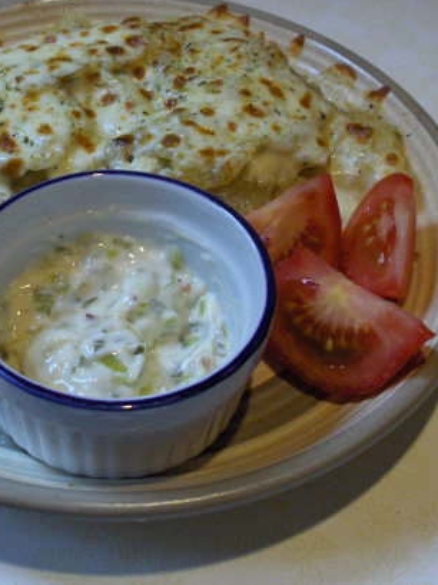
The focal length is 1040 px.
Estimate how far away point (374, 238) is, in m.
0.40
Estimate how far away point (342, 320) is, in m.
0.36
